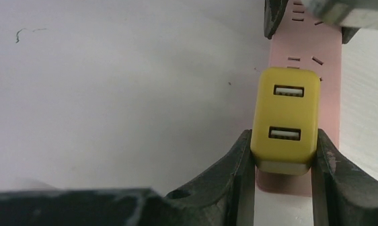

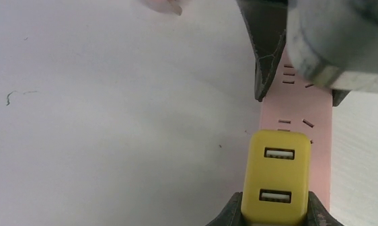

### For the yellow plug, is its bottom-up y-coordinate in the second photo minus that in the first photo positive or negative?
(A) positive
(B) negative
B

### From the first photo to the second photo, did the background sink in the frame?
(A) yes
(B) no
A

